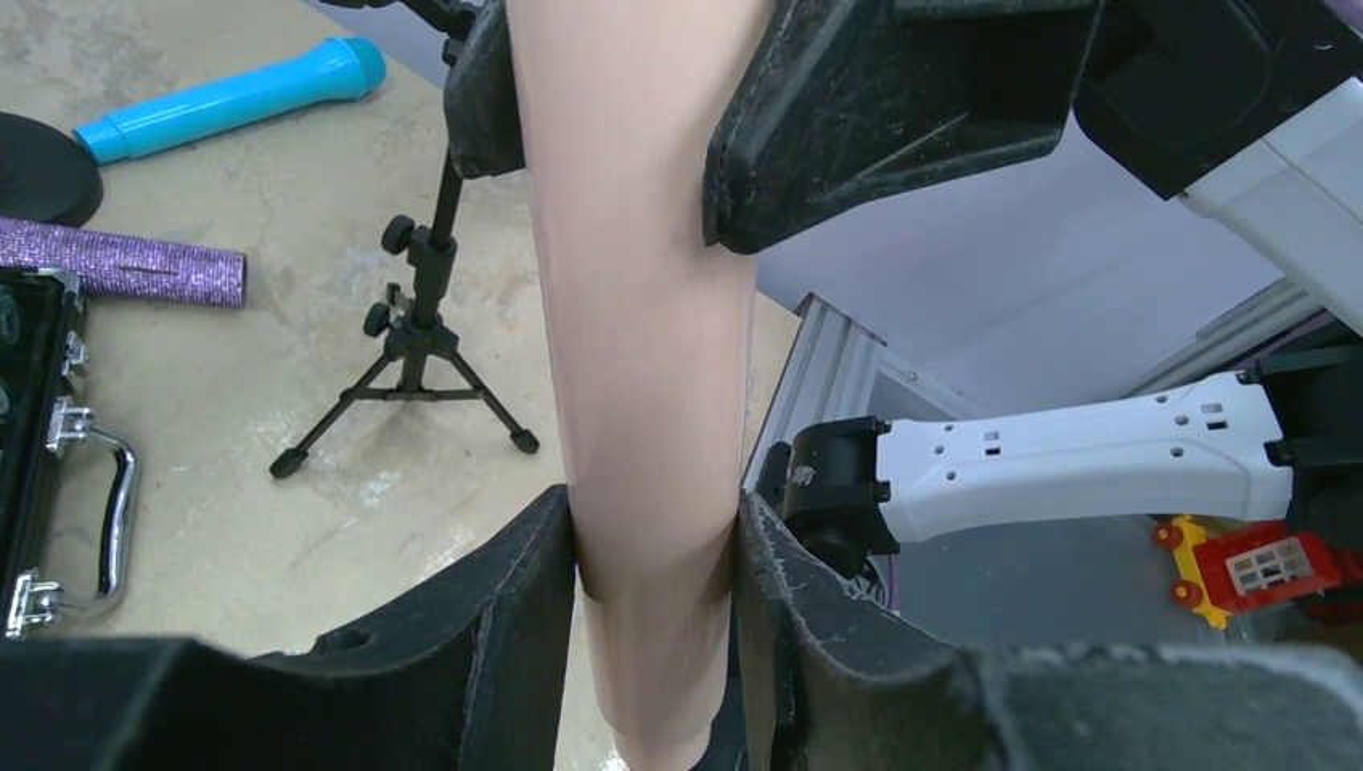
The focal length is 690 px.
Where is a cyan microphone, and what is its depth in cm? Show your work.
Pixel: (233, 100)
Edges: (75, 140), (385, 58)
Span in pixels = √((385 − 75)² + (140 − 58)²) = 321 px
True span ≈ 23.4 cm
Depth = focal length × true span ÷ span in pixels = 690 × 23.4 ÷ 321 = 50.3 cm
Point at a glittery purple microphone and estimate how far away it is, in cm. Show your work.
Pixel: (121, 261)
Edges: (117, 296), (125, 237)
Span in pixels = √((125 − 117)² + (296 − 237)²) = 60 px
True span ≈ 3.6 cm
Depth = focal length × true span ÷ span in pixels = 690 × 3.6 ÷ 60 = 41.4 cm
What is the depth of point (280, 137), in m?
0.555
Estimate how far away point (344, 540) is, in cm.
42.0
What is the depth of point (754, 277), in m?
0.107
